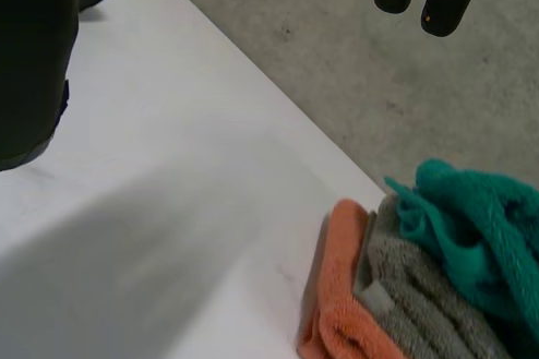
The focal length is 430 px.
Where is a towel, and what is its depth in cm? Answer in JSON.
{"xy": [442, 333], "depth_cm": 26.5}
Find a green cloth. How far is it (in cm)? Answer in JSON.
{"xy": [493, 231], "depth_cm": 23.9}
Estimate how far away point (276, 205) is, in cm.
42.1
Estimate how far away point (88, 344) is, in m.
0.203
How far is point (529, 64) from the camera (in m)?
0.602
